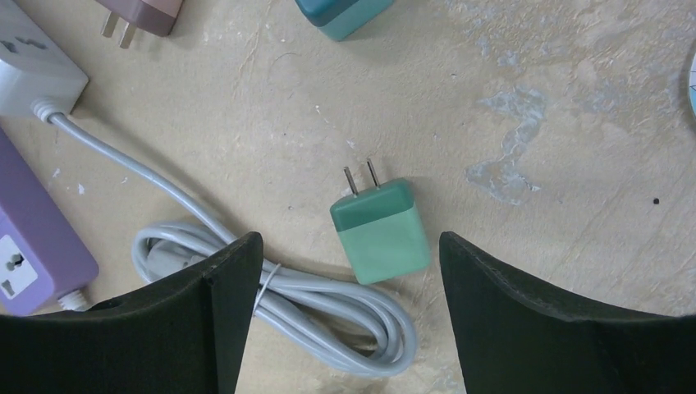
1. Determine whether the purple power strip at pixel (49, 267) is positioned to the right of the gripper in the frame. (Y/N)
N
2. Camera view: the plug at pixel (375, 217) left or right of the gripper?
Right
3. From the fingertips, how far forward (along the gripper axis) is the purple power strip at pixel (49, 267)?
2.6 cm
